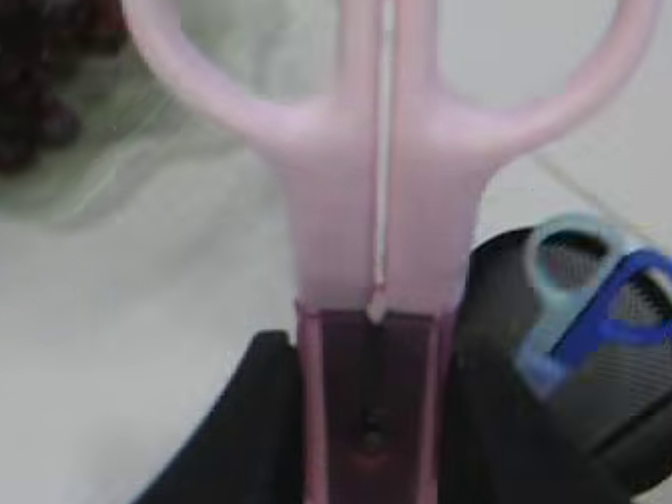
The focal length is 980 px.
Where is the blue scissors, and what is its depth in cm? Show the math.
Pixel: (576, 322)
Endpoints: (554, 220), (611, 342)
Span in pixels = sqrt((611 - 554)^2 + (342 - 220)^2) = 135 px
Actual span: about 4.1 cm
Depth = focal length * actual span / span in pixels = 980 * 4.1 / 135 = 29.8 cm
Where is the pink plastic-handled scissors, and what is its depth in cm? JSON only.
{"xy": [376, 300], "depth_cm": 10.9}
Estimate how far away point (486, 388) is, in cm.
10.1
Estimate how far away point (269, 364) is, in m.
0.106
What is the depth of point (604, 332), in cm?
30.1
